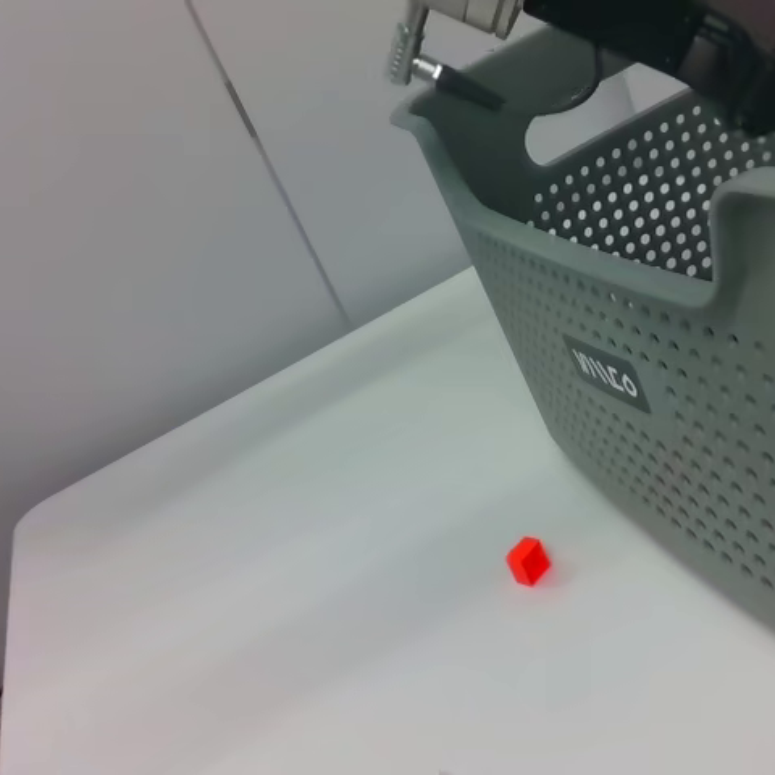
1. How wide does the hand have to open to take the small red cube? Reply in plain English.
I'd estimate 0.7 inches.
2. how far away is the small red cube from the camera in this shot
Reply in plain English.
Roughly 16.3 inches.
